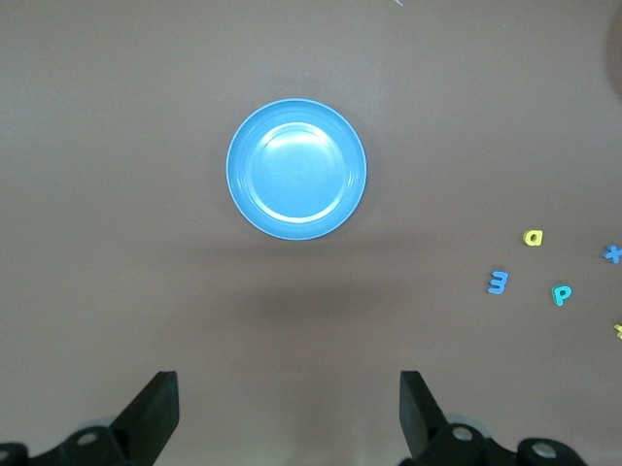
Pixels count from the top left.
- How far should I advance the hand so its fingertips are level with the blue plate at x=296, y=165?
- approx. 40 centimetres
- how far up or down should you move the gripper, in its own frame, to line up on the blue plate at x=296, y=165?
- 13 centimetres up
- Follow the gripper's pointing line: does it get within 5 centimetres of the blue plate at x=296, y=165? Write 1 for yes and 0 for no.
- 0
